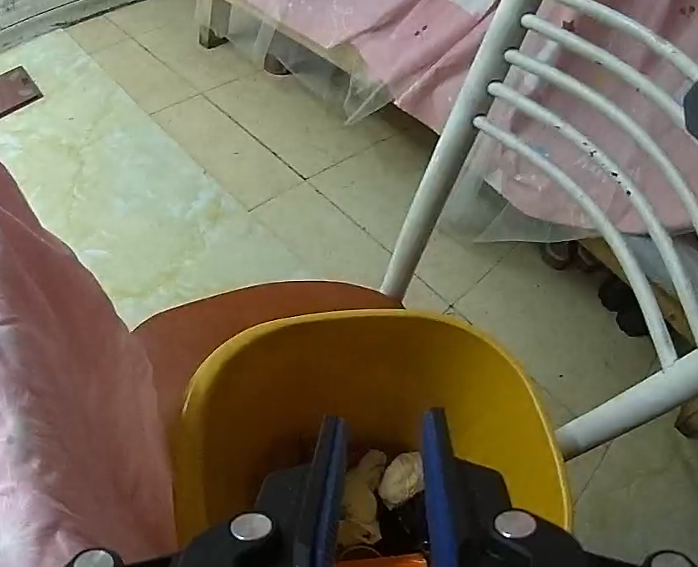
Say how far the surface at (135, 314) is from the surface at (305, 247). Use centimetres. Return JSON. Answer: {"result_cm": 41.5}
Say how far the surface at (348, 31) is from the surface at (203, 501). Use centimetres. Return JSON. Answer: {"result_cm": 120.4}
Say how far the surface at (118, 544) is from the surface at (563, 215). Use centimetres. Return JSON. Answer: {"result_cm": 106.3}
